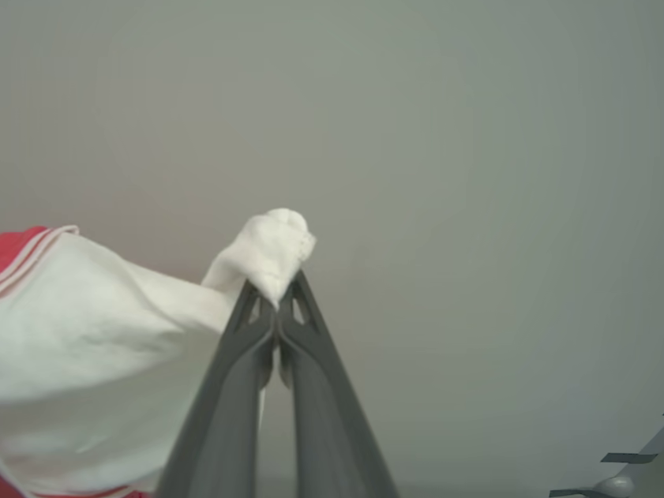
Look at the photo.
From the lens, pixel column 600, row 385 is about 45 centimeters away.
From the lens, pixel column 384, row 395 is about 42 centimeters away.
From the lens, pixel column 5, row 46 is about 20 centimeters away.
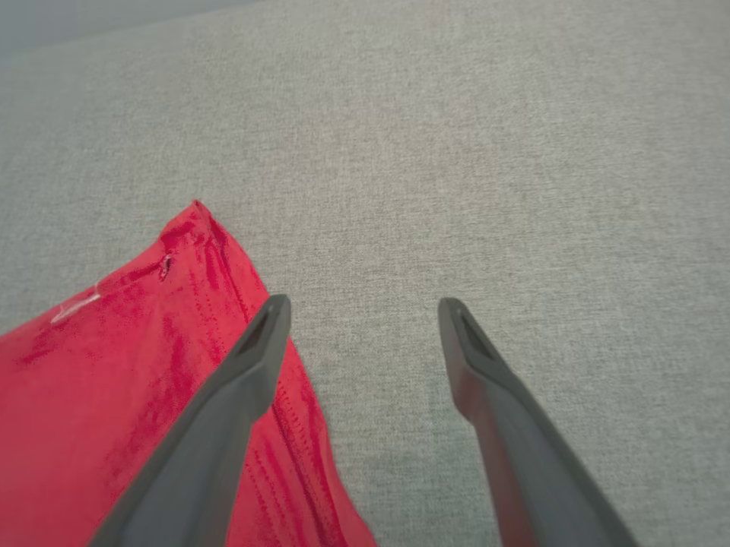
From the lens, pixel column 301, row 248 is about 18 centimeters away.
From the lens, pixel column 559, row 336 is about 16 centimeters away.
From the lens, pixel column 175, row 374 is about 16 centimeters away.
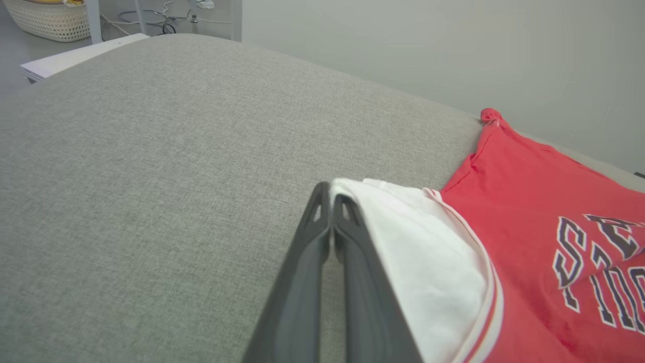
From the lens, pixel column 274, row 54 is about 38 centimeters away.
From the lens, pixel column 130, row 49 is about 31 centimeters away.
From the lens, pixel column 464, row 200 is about 22 centimeters away.
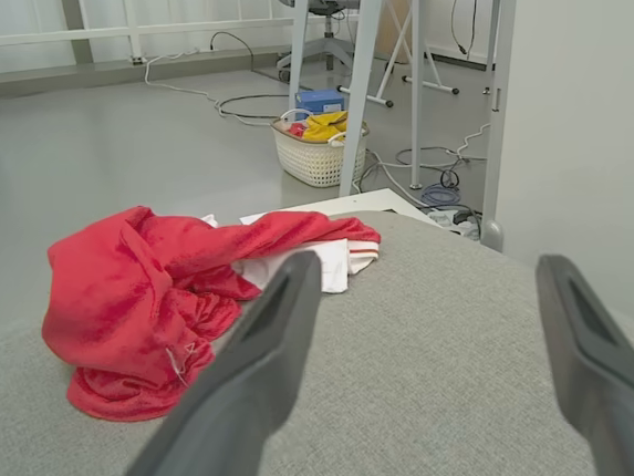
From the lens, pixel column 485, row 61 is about 252 centimeters away.
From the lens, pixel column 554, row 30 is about 63 centimeters away.
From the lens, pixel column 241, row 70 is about 314 centimeters away.
